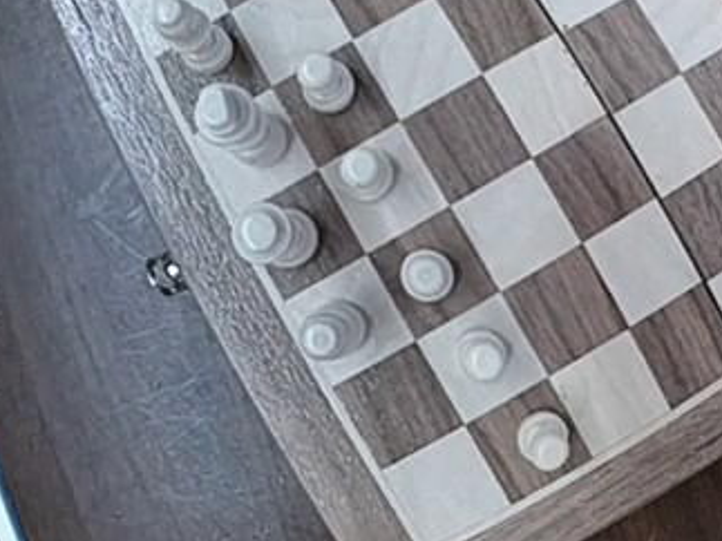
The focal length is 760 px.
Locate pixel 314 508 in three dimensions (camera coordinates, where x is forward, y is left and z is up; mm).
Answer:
(260, 17, -84)

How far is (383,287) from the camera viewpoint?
233mm

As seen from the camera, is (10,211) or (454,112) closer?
(454,112)

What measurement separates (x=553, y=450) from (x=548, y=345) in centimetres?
3.8

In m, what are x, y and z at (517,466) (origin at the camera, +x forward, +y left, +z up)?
(0.229, -0.048, -0.061)

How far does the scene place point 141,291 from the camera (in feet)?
0.870

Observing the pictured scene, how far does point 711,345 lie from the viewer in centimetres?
22.3

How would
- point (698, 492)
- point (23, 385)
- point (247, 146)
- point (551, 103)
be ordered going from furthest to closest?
point (23, 385) > point (698, 492) > point (551, 103) > point (247, 146)

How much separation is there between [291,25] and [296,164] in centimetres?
4.5

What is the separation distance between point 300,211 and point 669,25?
134 mm

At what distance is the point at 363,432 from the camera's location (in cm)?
23.4

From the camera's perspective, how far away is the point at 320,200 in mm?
235

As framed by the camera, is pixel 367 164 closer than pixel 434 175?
Yes

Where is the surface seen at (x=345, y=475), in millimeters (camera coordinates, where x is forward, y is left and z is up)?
(235, 5, -65)

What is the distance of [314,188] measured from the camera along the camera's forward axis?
23.5cm

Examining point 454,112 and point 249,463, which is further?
point 249,463

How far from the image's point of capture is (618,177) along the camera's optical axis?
0.740 ft

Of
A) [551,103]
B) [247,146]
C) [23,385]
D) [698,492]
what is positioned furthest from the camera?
[23,385]

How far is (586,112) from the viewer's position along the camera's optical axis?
226mm

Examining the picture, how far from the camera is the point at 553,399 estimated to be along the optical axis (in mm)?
228

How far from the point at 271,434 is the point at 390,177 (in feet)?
0.328

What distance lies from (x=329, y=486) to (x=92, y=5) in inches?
7.09
